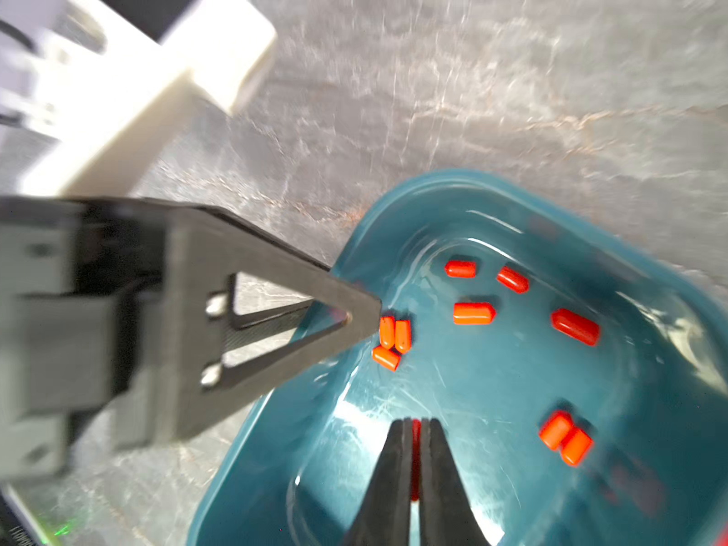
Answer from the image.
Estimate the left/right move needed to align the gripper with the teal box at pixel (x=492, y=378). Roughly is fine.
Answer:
About 2 inches right, I think.
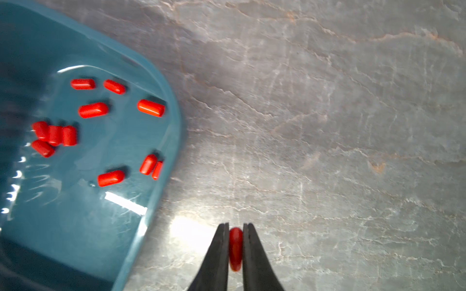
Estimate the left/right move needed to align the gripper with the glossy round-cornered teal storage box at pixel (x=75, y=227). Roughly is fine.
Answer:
About 6 inches left, I think.
